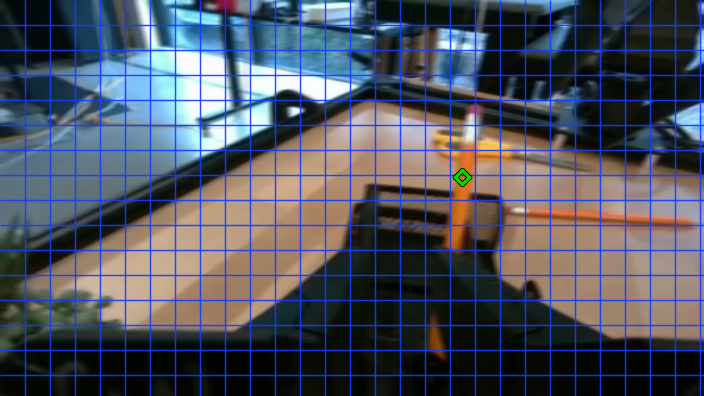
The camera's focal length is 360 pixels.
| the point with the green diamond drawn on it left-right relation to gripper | right |
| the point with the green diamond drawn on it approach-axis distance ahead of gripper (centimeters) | 6.1 |
